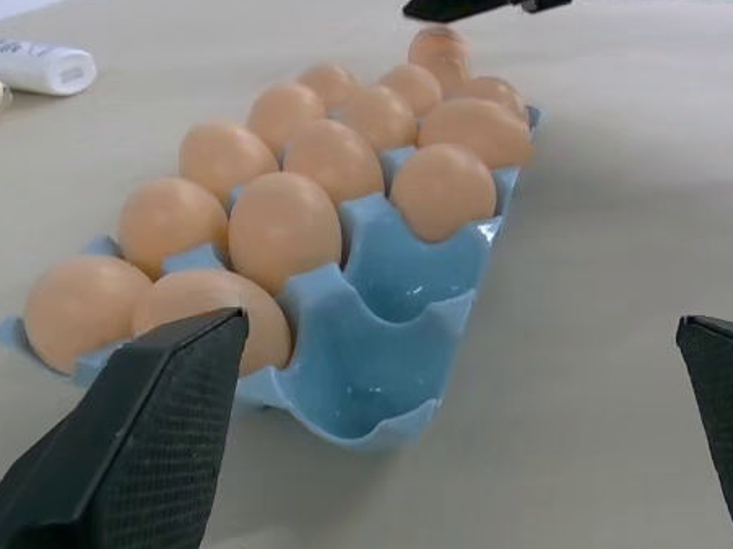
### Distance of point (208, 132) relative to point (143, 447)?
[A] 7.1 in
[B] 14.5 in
A

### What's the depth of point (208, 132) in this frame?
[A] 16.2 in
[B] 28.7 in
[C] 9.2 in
C

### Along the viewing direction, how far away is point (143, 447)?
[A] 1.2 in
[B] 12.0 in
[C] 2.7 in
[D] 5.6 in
C

